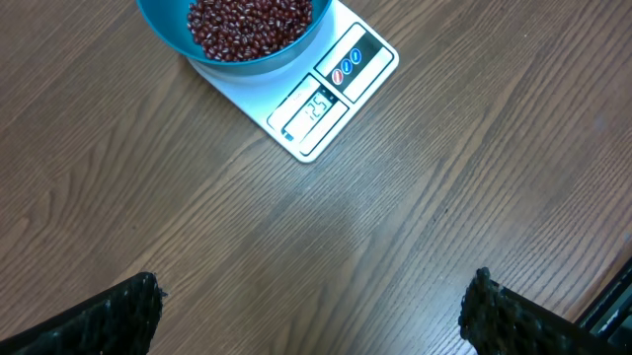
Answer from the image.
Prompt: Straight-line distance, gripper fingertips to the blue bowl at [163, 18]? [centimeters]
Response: 27.7 centimeters

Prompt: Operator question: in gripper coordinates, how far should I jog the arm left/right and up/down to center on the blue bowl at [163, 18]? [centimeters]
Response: 13.1 centimeters to the left, then 7.6 centimeters up

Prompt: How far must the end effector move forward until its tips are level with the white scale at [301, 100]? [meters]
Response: 0.254 meters

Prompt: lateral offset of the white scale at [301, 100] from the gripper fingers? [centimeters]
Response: 1.6 centimeters to the left

